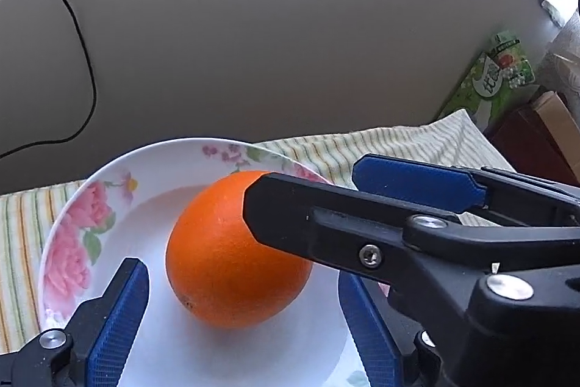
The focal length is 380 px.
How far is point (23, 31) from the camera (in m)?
0.301
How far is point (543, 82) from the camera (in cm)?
88.5
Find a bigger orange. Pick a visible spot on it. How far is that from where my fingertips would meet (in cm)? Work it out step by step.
Where the fingertips would meet: pixel (243, 266), depth ~ 13.1 cm
Bigger orange: pixel (232, 281), depth ~ 14.3 cm
Forward = object depth - fingertip depth = 14.3 - 13.1 = 1.2 cm
Right of the fingertips ~ -0.4 cm
Down from the fingertips ~ 1.0 cm
Total distance = sqrt(forward**2 + right**2 + down**2) = sqrt(1.2**2 + (-0.4)**2 + 1.0**2) = 1.6 cm
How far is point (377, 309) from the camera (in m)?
0.081
